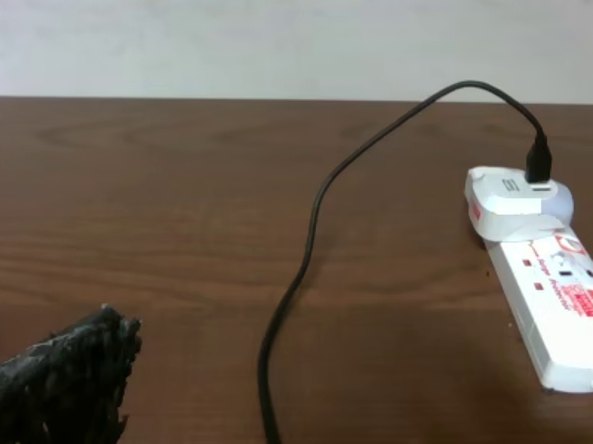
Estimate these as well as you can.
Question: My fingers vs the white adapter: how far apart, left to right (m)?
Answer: right by 0.125 m

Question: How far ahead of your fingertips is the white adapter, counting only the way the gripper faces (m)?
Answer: 0.164 m

